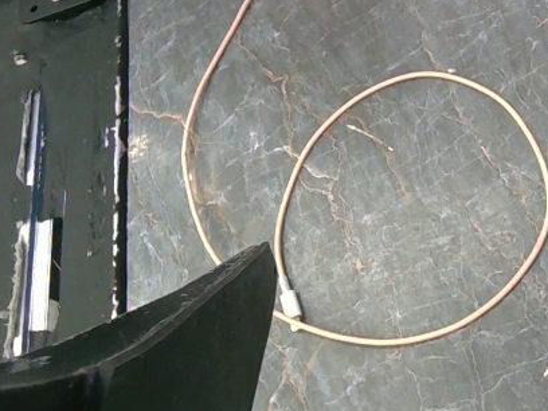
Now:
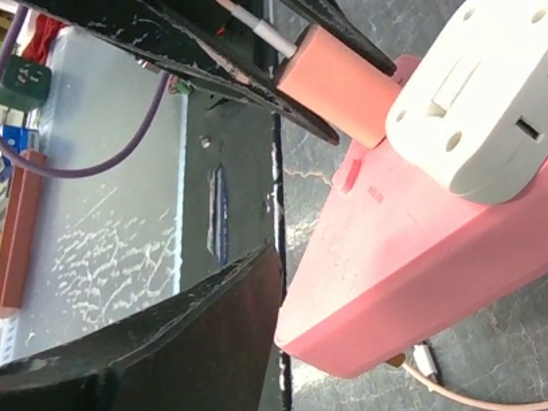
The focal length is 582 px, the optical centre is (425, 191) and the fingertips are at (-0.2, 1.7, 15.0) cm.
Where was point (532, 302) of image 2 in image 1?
[395, 252]
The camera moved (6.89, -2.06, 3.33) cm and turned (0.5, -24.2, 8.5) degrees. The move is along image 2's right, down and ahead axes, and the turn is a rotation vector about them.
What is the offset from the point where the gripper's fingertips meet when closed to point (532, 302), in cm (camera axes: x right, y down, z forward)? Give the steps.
In image 1: (395, 252)
Lens distortion: small
Corrected for the turn = (395, 252) rotated by (-0.5, 24.2, -8.5) degrees = (661, 247)
Disparity in x = 661 - 532 = 129 px
Pixels from centre = 661 - 425 = 236 px
Depth = (focal length × move right - pixels from centre × move ahead) / disparity = (582 × 6.89 - 236 × 3.33) / 129 = (4009.98 - 785.88) / 129 = 3224.1 / 129 = 25.0 cm
Right of the camera = (x - centre x) × depth / focal length = (532 - 425) × 25.0 / 582 = 4.6 cm
Down from the camera = (y - centre y) × depth / focal length = (302 - 191) × 25.0 / 582 = 4.8 cm
From the fingertips = (right, down, depth) - fingertips = (4.6, 4.8, 25.0) - (-0.2, 1.7, 15.0) = (4.8, 3.1, 10.0) cm
Would closing now pinch that exact spot? no
